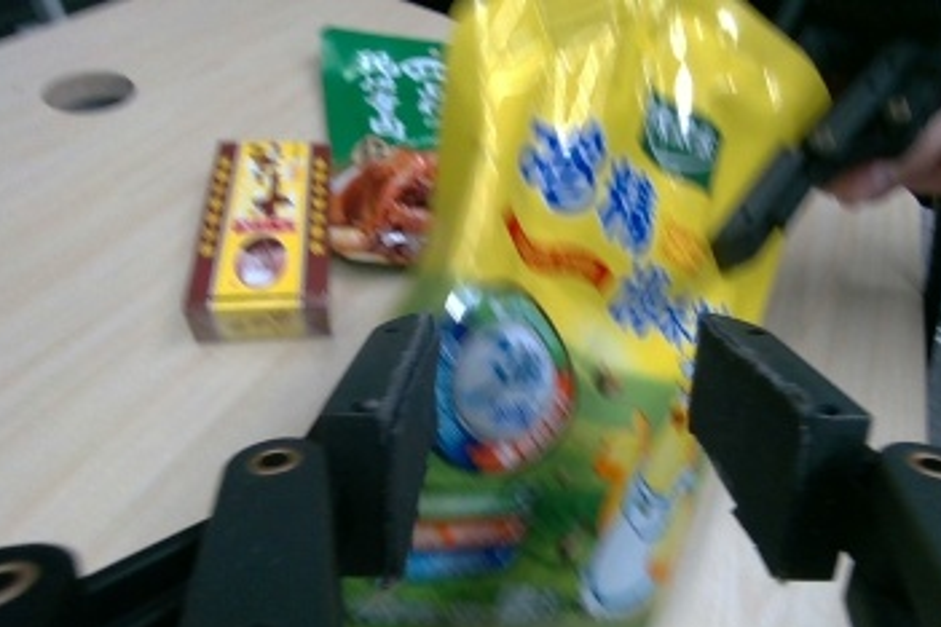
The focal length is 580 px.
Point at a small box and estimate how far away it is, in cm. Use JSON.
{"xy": [256, 298], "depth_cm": 25.0}
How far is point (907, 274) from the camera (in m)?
0.360
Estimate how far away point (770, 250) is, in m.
0.186
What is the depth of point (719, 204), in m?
0.176
